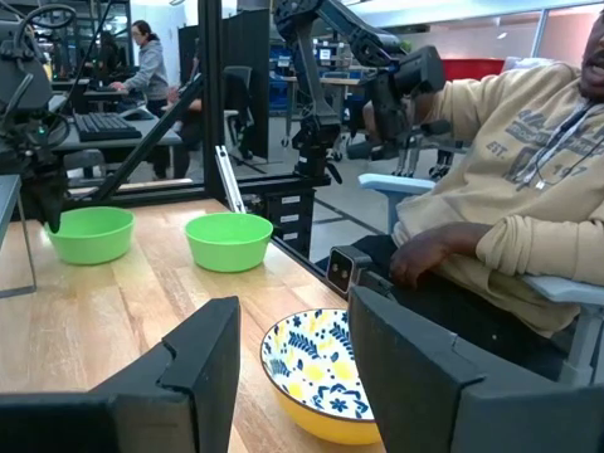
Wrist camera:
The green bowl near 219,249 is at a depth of 50.4 cm.
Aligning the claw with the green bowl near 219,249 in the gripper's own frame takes 5.2 cm left and 13.9 cm down.
